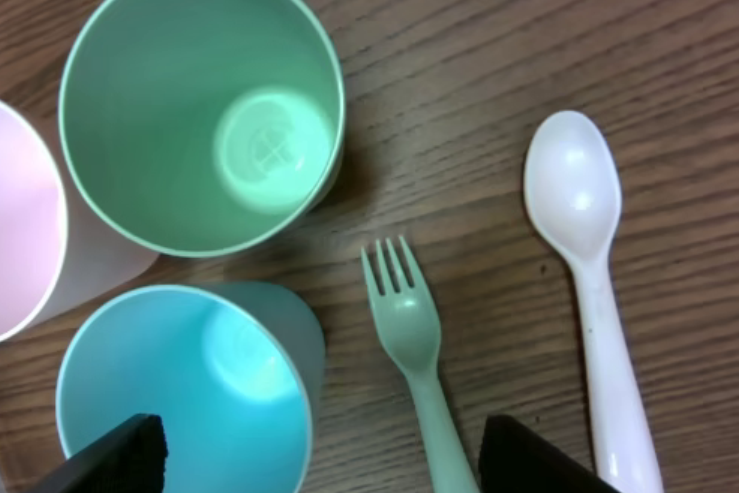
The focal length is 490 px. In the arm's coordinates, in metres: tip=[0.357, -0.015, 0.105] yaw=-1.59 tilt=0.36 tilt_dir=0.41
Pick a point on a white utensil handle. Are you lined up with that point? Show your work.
White utensil handle: at (627, 466)
Going straight down, the gripper lands at: (358, 318)
Gap right in the picture ≈ 0.107 m
Gap up in the picture ≈ -0.054 m
Picture right, in the arm's axes = (cos(yaw), sin(yaw)) = (cos(-1.59), sin(-1.59)) = (-0.019, -1.000)
Picture up, in the arm's axes = (-sin(yaw), cos(yaw)) = (1.000, -0.019)
Move = gap right × picture right + gap up × picture up = 0.107 × (-0.019, -1.000) + (-0.054) × (1.000, -0.019) = (-0.056, -0.106) m
Target = tip + move = (0.357, -0.015) + (-0.056, -0.106) = (0.301, -0.121) m
Length of the move = √((-0.056)² + (-0.106)²) = 0.120 m
Lined up (within 0.02 m)? 0.120 ≥ 0.02, so no
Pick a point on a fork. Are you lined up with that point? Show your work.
Fork: at (403, 309)
Going straight down, the gripper lands at: (358, 318)
Gap right in the picture ≈ 0.019 m
Gap up in the picture ≈ 0.005 m
Picture right, in the arm's axes = (cos(yaw), sin(yaw)) = (cos(-1.59), sin(-1.59)) = (-0.019, -1.000)
Picture up, in the arm's axes = (-sin(yaw), cos(yaw)) = (1.000, -0.019)
Move = gap right × picture right + gap up × picture up = 0.019 × (-0.019, -1.000) + 0.005 × (1.000, -0.019) = (0.005, -0.019) m
Target = tip + move = (0.357, -0.015) + (0.005, -0.019) = (0.362, -0.034) m
Length of the move = √(0.005² + (-0.019)²) = 0.01965 m
Lined up (within 0.02 m)? 0.01965 < 0.02, so yes
